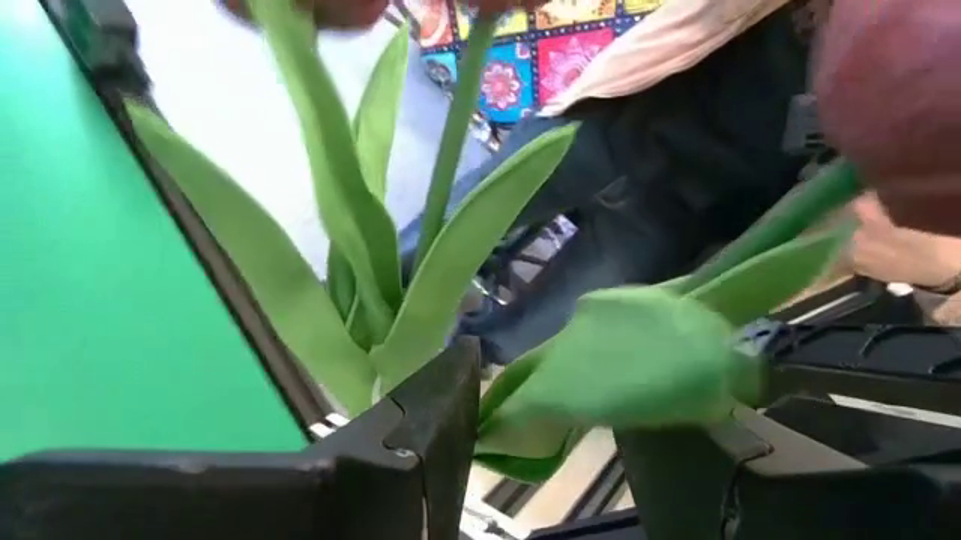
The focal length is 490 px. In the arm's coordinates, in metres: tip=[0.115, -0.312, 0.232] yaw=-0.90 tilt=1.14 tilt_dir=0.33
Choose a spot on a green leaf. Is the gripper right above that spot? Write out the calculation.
Green leaf: at (631, 368)
Spot straight below the gripper: (252, 537)
Offset right in the image ≈ -0.010 m, ignoring height (the point only appears right of the landing spot because of the viewpoint)
Offset up in the image ≈ -0.019 m, ignoring height (the point only appears above the landing spot because of the viewpoint)
Image right, in the arm's axes = (cos(yaw), sin(yaw)) = (cos(-0.90), sin(-0.90)) = (0.622, -0.783)
Image up, in the arm's axes = (-sin(yaw), cos(yaw)) = (0.783, 0.622)
Move = offset right × image right + offset up × image up = -0.010 × (0.622, -0.783) + (-0.019) × (0.783, 0.622) = (-0.021, -0.004) m
New position = tip + move = (0.115, -0.312) + (-0.021, -0.004) = (0.094, -0.316) m
Distance to move = √((-0.021)² + (-0.004)²) = 0.021 m
Lined up (within 0.02 m)? 0.021 ≥ 0.02, so no
